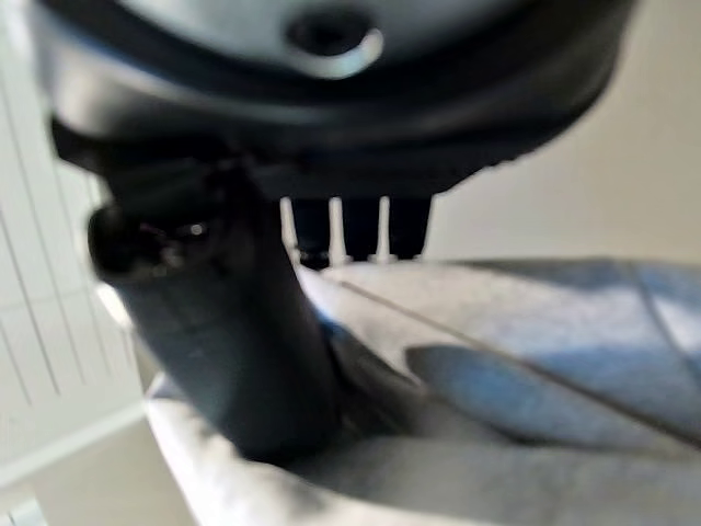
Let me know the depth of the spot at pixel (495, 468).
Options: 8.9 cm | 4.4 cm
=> 8.9 cm
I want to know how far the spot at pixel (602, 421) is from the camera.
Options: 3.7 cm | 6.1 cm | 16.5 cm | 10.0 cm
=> 10.0 cm
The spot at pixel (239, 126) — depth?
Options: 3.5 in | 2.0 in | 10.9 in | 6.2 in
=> 2.0 in
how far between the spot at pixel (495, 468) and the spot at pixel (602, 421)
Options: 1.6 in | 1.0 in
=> 1.6 in
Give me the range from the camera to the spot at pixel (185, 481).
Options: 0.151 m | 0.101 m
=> 0.101 m
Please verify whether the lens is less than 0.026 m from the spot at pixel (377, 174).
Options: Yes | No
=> No
